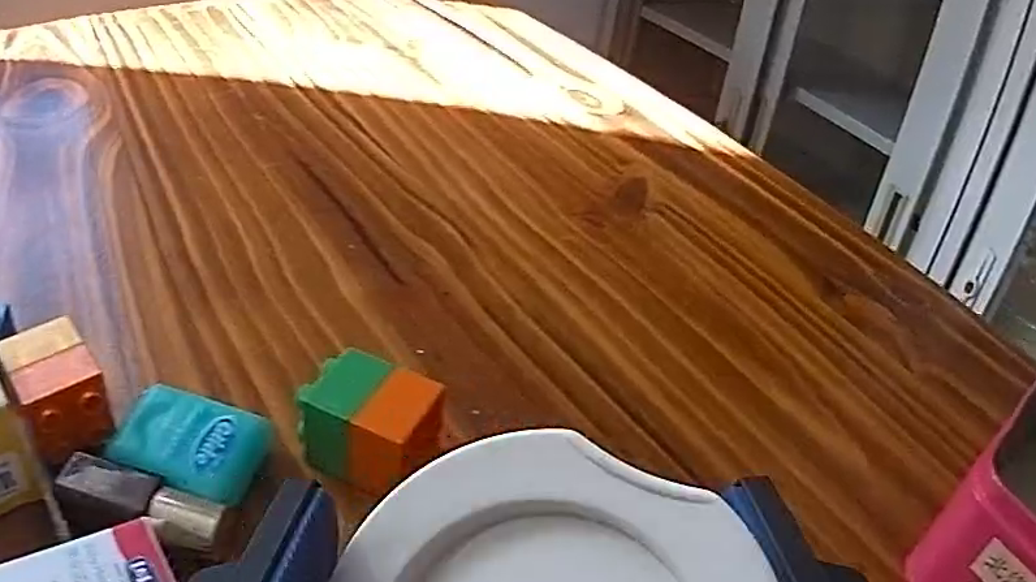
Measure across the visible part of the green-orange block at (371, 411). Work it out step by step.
True size ≈ 4.2 cm
Edges: (342, 480), (392, 365)
Apparent size = sqrt((392 - 342)^2 + (480 - 365)^2) = 125 px
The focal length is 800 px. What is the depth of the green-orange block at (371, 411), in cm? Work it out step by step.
Distance from the camera = focal length * true size / apparent size = 800 * 4.2 / 125 = 26.9 cm
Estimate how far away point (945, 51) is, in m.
0.993
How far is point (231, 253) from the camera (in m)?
0.360
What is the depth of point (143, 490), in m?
0.221
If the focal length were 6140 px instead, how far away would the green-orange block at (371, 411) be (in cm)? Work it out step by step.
Distance from the camera = focal length * true size / apparent size = 6140 * 4.2 / 125 = 206.3 cm
